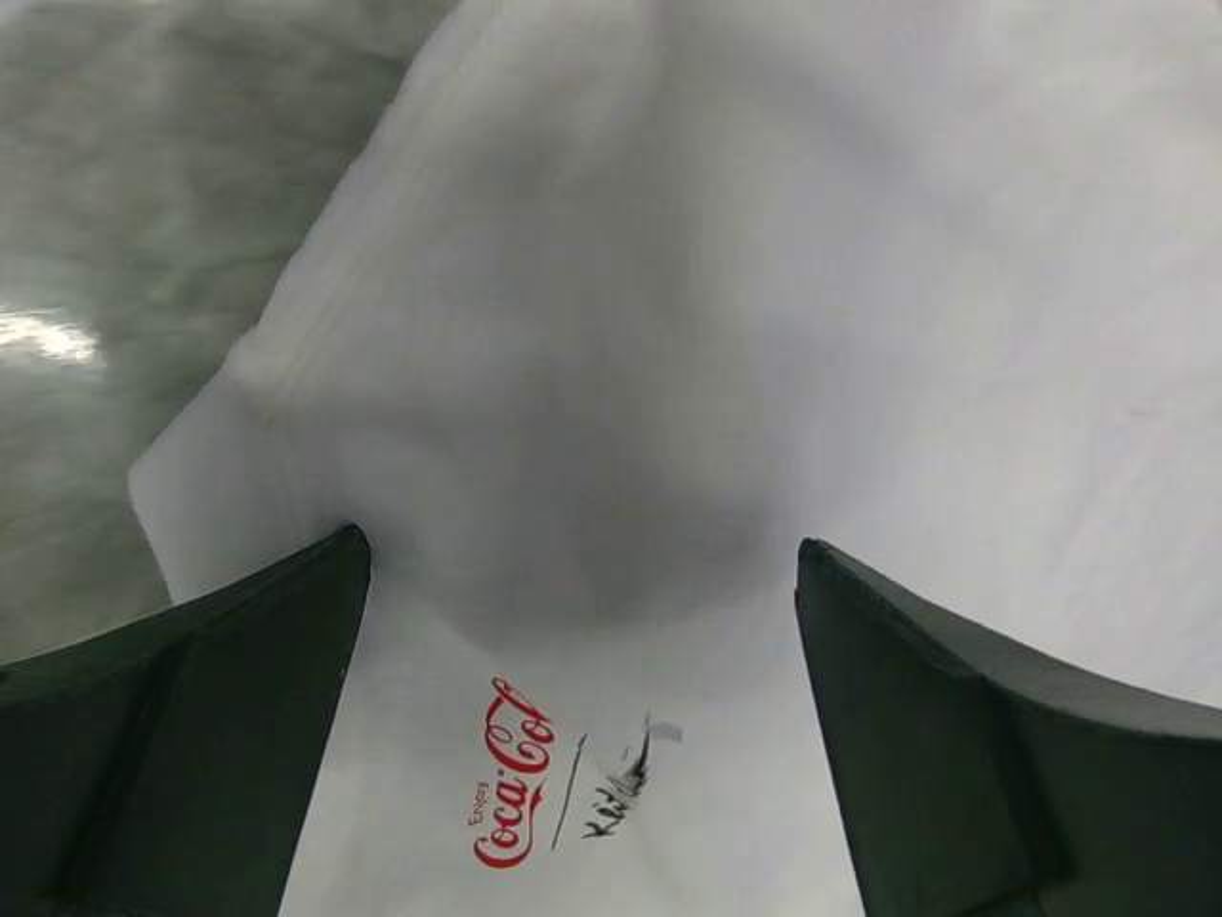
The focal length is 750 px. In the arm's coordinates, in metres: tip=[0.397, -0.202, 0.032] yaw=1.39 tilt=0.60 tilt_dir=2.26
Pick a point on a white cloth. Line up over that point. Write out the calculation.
White cloth: at (676, 287)
Spot straight below the gripper: (550, 512)
Offset right in the picture ≈ 0.028 m
Offset up in the picture ≈ 0.047 m
Picture right, in the arm's axes = (cos(yaw), sin(yaw)) = (cos(1.39), sin(1.39)) = (0.180, 0.984)
Picture up, in the arm's axes = (-sin(yaw), cos(yaw)) = (-0.984, 0.180)
Move = offset right · picture right + offset up · picture up = 0.028 · (0.180, 0.984) + 0.047 · (-0.984, 0.180) = (-0.041, 0.036) m
Goal = tip + move = (0.397, -0.202) + (-0.041, 0.036) = (0.356, -0.166) m
Distance to move = √((-0.041)² + 0.036²) = 0.055 m
Lined up already (within 0.02 m)? 0.055 ≥ 0.02, so no
